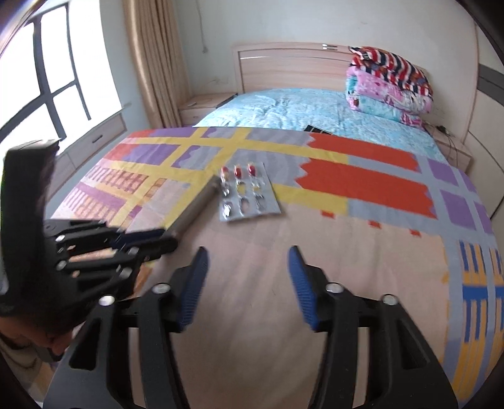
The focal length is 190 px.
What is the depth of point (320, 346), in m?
0.102
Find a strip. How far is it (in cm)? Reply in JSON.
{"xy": [198, 203], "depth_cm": 20.2}
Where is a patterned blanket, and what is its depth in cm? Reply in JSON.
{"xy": [346, 267], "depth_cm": 14.0}
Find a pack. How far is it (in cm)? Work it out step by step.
Pixel: (247, 193)
Edge pixels: (221, 194), (272, 187)
Size in the image = √((272 - 221)² + (194 - 187)²) = 51 px
Actual size ≈ 5.7 cm
Depth = focal length · actual size / size in the image = 190 · 5.7 / 51 = 21.2 cm
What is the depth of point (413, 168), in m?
0.206
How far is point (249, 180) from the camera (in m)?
0.226
